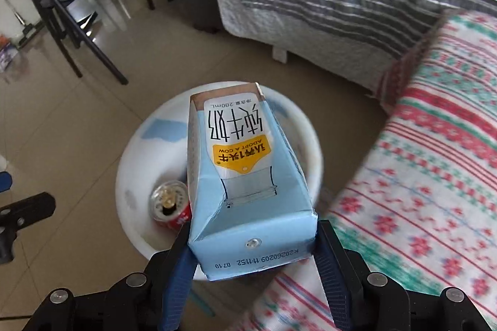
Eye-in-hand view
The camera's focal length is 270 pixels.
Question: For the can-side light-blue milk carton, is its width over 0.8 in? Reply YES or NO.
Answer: YES

